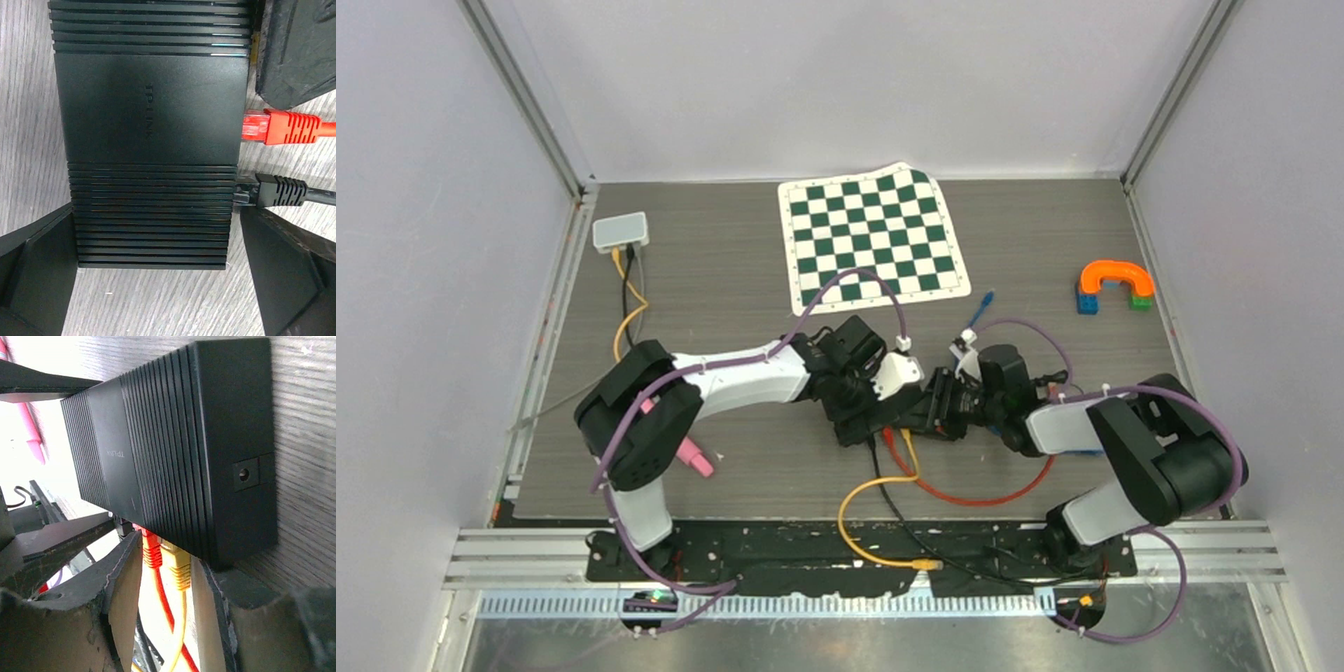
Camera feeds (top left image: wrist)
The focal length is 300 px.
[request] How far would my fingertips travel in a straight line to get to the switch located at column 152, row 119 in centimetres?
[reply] 5.7
